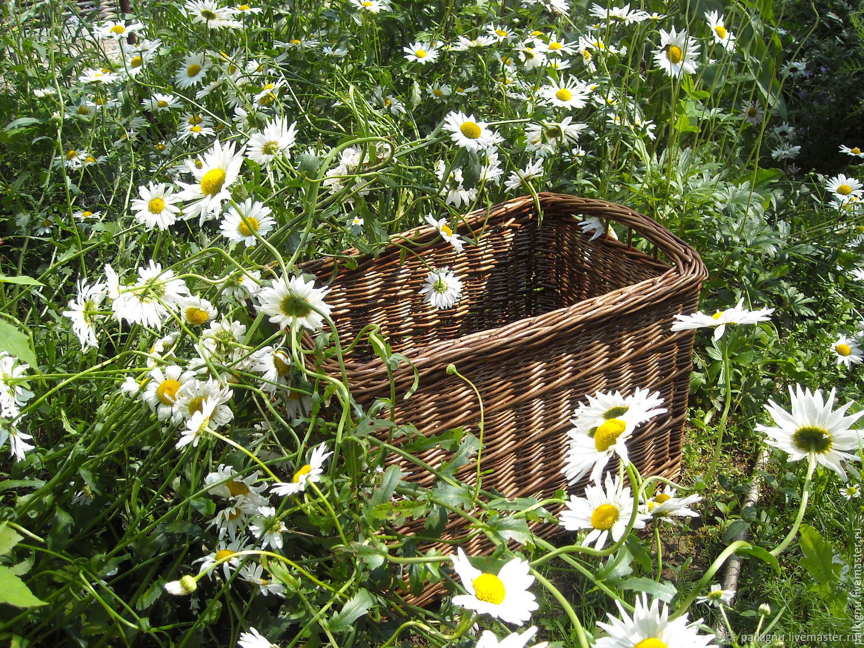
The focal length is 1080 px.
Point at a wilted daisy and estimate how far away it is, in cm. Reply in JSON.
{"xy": [722, 319], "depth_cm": 97.9}
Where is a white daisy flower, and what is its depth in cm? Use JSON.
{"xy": [601, 512], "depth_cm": 86.3}
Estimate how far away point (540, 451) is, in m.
1.118
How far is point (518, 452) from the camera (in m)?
1.095
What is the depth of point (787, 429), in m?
0.873
